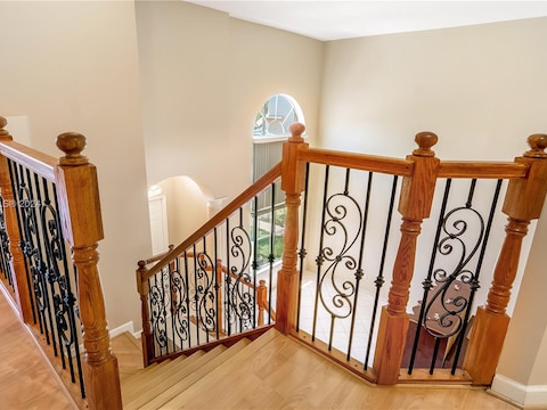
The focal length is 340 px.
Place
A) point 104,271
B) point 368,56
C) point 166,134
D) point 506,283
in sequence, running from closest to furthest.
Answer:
point 506,283
point 104,271
point 166,134
point 368,56

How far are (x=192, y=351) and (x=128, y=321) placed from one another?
138 centimetres

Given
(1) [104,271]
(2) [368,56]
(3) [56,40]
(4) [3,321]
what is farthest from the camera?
(2) [368,56]

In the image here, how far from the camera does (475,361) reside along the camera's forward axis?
1489 millimetres

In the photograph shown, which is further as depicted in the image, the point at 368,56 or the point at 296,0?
the point at 368,56

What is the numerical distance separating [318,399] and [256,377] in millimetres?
287

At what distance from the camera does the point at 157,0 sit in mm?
3689

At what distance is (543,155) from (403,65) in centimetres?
470

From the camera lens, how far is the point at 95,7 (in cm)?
276

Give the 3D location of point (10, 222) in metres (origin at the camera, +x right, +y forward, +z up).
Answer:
(-1.32, 1.65, -0.09)

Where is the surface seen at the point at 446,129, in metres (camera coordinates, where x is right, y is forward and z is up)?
(2.55, 5.15, 1.12)

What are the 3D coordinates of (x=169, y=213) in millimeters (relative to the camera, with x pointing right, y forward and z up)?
(-1944, 6225, -160)

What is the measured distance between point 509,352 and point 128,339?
11.0 feet

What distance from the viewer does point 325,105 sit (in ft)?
21.1

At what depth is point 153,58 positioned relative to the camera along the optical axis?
382 cm

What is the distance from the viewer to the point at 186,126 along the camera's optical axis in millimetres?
4316

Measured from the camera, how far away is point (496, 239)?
4.81 m

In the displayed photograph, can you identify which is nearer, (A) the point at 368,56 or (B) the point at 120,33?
(B) the point at 120,33

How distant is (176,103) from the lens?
4.14 metres

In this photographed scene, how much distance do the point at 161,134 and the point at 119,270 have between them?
1680mm

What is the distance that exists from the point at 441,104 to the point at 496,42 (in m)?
0.95

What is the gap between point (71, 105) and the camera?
9.22ft

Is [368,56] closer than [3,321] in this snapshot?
No
